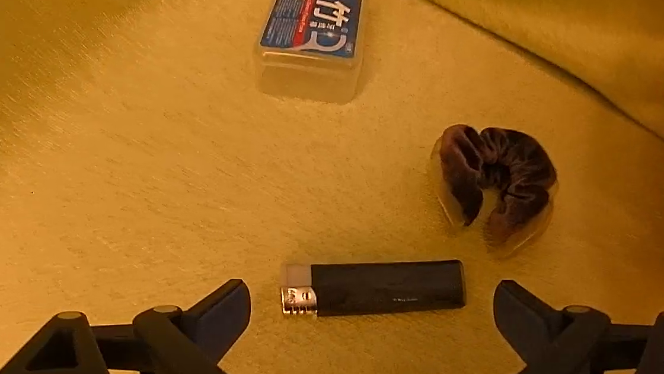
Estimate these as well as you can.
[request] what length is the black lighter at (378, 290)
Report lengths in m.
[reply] 0.08 meters
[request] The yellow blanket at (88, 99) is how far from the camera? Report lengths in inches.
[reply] 8 inches
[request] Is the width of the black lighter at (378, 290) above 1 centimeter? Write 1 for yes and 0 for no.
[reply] 1
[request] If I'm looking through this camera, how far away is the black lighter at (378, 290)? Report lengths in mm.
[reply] 185 millimeters
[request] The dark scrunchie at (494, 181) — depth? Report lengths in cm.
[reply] 20 centimeters
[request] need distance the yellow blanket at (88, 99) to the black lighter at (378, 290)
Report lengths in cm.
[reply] 20 centimeters
